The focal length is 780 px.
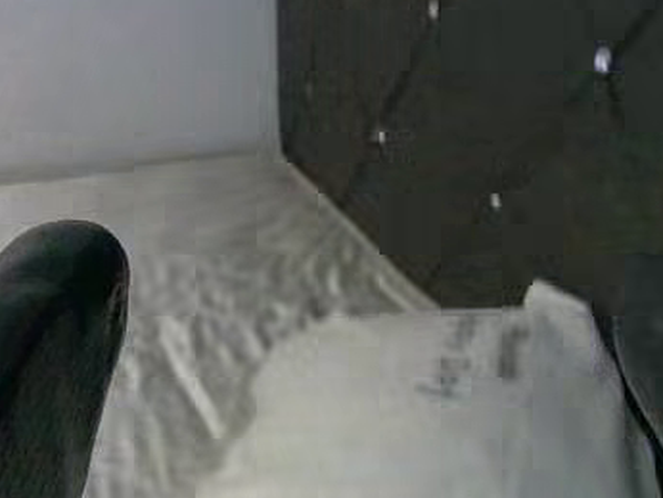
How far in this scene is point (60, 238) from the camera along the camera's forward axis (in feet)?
0.301

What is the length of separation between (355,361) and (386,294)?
363 mm

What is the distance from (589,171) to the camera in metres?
0.649

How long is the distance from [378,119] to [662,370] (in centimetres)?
92.7

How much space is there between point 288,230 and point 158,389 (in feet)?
1.232

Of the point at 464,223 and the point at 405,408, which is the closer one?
the point at 405,408

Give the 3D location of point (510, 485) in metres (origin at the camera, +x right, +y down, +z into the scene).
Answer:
(0.105, 0.139, 0.460)

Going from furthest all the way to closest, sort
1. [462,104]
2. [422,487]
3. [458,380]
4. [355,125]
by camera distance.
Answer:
[355,125] > [462,104] > [458,380] > [422,487]

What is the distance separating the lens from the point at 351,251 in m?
1.052

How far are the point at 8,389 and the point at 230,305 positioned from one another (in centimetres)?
87.4

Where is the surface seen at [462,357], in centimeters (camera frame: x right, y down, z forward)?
(9.8, 8.1, 58.5)

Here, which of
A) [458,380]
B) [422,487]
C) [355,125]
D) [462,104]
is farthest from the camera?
[355,125]

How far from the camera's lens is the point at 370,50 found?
0.987m

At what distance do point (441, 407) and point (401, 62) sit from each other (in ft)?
1.686

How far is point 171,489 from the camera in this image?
67.1cm

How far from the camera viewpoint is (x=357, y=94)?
104.4 cm

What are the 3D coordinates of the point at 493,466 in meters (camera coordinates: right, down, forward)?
(0.098, 0.131, 0.473)

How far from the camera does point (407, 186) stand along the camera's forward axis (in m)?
0.954

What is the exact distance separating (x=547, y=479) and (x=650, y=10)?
0.345 metres

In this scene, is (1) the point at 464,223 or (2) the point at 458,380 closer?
(2) the point at 458,380

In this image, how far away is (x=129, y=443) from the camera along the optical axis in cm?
72.1

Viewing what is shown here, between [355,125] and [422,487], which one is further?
[355,125]

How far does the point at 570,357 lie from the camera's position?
608 millimetres
